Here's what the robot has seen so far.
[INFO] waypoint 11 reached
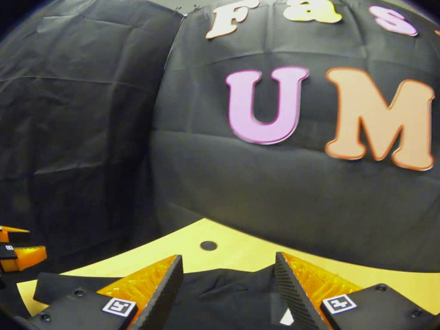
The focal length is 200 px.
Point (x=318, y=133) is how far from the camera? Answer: It's 0.524 meters away.
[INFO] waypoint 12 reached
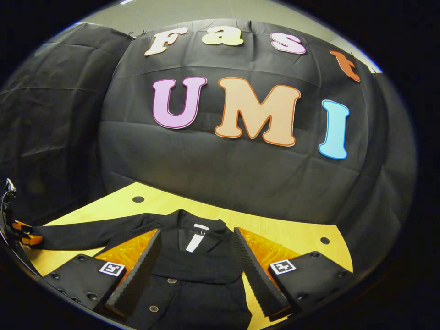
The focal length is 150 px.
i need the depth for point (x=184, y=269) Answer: Roughly 0.287 meters.
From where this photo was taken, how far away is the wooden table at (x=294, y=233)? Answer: The camera is 0.513 meters from the wooden table at (x=294, y=233).
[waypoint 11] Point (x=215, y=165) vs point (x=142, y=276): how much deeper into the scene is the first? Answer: by 0.654 meters
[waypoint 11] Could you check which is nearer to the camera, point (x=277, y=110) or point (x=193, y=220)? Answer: Point (x=277, y=110) sits closer.
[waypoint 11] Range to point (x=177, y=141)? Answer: Its depth is about 0.879 meters.
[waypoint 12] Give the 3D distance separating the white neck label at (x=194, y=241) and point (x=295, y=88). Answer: approx 0.789 meters
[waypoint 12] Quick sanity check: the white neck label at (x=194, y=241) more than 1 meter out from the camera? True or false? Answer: False
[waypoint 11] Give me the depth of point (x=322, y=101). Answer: Close to 0.505 meters.
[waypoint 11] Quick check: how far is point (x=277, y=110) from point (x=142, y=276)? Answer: 0.618 meters or so.
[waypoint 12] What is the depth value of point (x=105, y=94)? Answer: I'd say 0.734 meters.
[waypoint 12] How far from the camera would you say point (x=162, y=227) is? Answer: Point (x=162, y=227) sits about 0.440 meters away.
